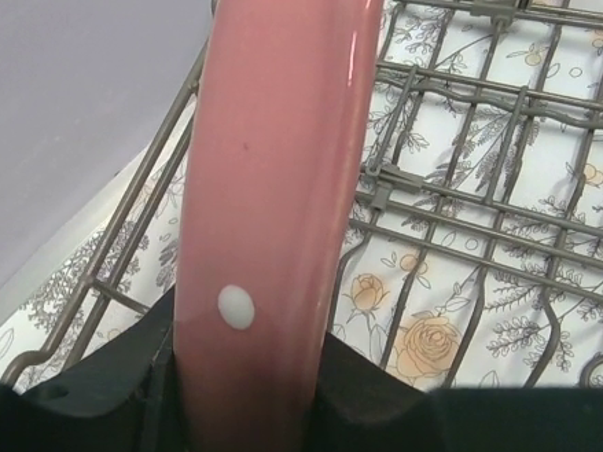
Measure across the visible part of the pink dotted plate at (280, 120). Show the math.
Actual size: about 2.5 cm
Edges: (185, 186), (348, 213)
Size in pixels = sqrt((348 - 185)^2 + (213 - 186)^2) = 165 px
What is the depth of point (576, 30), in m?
0.297
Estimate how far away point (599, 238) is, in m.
0.254
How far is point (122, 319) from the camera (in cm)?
29.6
